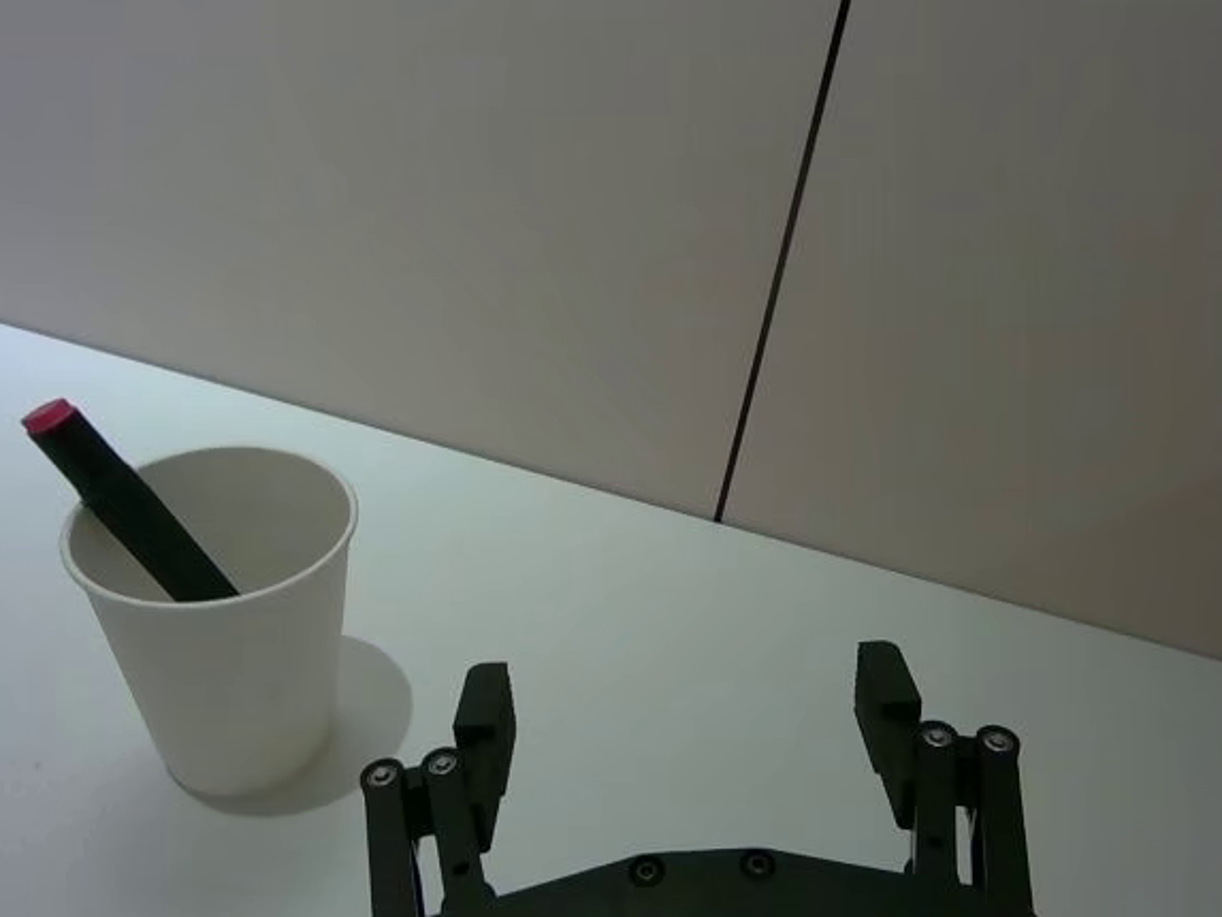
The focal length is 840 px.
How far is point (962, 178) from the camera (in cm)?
38.2
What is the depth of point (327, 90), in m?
0.43
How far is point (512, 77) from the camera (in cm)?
40.9
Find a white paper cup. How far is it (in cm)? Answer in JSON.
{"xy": [231, 677], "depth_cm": 27.2}
